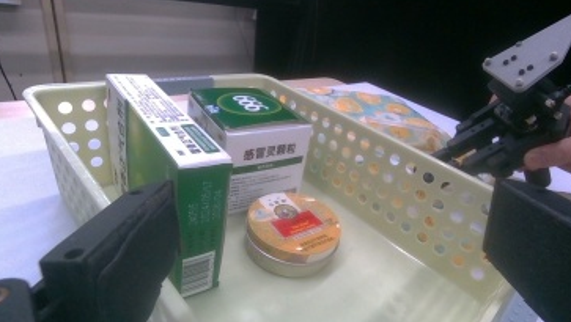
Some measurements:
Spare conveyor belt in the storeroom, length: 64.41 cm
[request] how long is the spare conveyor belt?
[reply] The spare conveyor belt is 64.41 cm long.
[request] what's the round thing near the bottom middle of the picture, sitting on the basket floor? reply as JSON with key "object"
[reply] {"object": "small round tin with an orange and red lid"}
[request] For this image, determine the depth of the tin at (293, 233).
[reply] 0.239 m
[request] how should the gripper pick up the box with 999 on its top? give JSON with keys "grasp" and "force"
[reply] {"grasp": "close on two opposite sides from above, keeping clear of the basket wall and the box beside it", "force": "gentle, so the carton doesn't get crushed"}
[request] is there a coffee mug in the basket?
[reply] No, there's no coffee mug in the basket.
